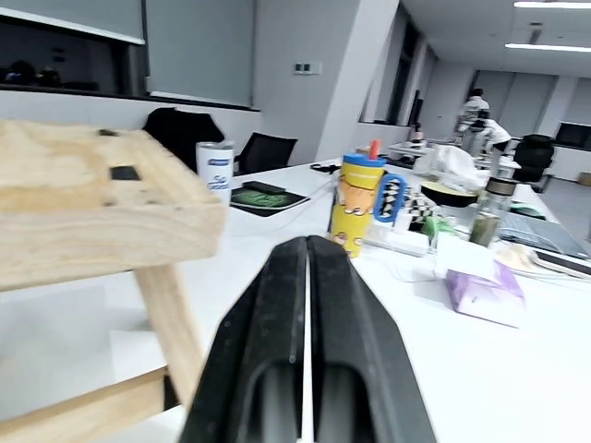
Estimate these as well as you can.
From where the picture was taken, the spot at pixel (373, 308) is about 6.7 centimeters away.
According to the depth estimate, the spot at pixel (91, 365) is 29.4 centimeters from the camera.
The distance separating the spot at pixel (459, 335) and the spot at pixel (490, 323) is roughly 7.9 centimeters.
